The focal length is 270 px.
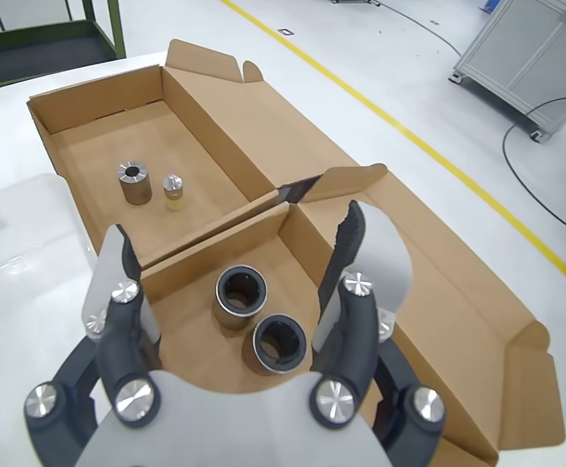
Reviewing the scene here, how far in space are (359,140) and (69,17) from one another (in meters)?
1.835

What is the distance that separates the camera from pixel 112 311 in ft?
0.252

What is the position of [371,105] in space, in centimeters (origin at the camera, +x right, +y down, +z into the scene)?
(59.7, -86.8, 182.4)

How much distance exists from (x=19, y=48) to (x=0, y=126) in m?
0.709

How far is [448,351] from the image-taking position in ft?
1.032

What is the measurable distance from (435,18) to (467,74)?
218.2cm

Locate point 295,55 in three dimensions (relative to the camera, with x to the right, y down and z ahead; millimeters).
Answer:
(97, -1348, 1946)

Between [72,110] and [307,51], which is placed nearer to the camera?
[72,110]

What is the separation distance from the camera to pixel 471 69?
7.237 ft

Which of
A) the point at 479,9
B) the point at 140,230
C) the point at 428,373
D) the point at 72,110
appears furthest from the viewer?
the point at 479,9

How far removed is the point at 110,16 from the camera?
623mm

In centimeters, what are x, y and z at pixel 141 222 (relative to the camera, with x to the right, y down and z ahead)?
(-19.2, -1.4, 33.9)

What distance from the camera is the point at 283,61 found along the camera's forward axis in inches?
73.10

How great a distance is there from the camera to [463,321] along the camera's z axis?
385mm

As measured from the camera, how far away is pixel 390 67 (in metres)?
2.245

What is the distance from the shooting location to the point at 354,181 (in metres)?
0.424

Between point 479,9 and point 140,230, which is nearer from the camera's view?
point 140,230

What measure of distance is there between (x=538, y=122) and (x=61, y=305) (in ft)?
9.889

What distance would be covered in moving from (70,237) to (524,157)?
2.698 metres

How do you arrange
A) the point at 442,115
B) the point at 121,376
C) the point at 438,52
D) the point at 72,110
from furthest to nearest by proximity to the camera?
the point at 438,52 → the point at 442,115 → the point at 72,110 → the point at 121,376

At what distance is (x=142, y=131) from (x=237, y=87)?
221mm

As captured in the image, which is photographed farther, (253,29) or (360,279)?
(253,29)

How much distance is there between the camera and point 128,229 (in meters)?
0.331
